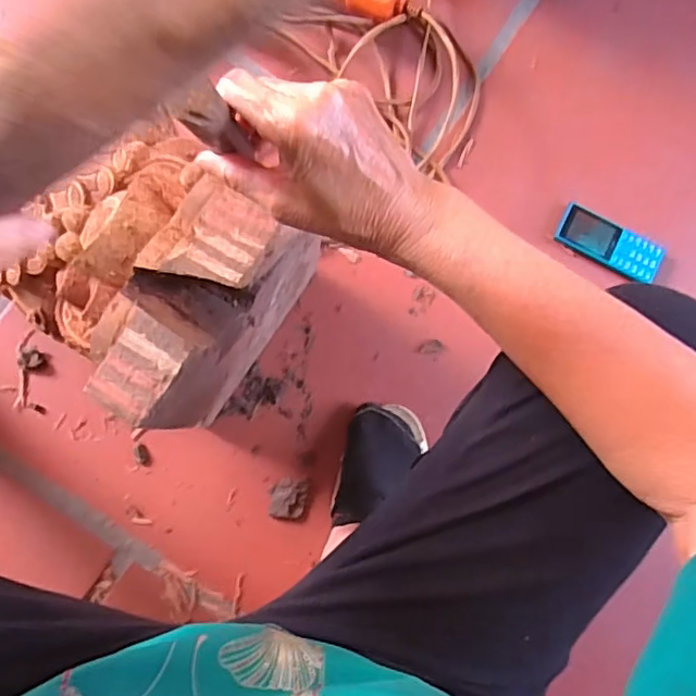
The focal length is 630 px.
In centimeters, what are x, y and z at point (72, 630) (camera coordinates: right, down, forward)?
(-17.5, 17.9, 39.9)

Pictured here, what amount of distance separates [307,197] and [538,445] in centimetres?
19.3

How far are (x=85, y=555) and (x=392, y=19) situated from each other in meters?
0.659

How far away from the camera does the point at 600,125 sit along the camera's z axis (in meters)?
0.757

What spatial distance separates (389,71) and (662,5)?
0.352 m

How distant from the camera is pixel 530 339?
12.46 inches

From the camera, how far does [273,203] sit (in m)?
0.332

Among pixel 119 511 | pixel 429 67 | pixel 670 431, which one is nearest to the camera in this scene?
pixel 670 431

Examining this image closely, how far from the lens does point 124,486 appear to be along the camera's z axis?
660 millimetres

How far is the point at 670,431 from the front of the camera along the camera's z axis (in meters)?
0.290

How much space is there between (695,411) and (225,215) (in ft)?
0.973

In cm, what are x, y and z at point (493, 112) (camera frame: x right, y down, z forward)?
(17.3, -28.1, 74.9)

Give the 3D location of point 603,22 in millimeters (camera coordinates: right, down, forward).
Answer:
(313, -399, 769)

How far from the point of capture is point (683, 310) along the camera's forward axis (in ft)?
1.251

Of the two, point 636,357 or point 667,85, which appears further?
point 667,85

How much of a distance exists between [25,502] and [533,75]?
0.753m

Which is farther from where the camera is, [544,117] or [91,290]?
[544,117]

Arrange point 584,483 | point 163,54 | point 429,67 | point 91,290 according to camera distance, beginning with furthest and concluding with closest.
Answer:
point 429,67, point 91,290, point 584,483, point 163,54

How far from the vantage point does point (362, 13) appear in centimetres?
69.4

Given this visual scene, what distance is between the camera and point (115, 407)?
1.282 feet

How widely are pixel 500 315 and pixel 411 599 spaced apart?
0.650 ft

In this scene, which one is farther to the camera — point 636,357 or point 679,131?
point 679,131

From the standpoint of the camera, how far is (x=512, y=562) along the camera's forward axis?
37.0 cm
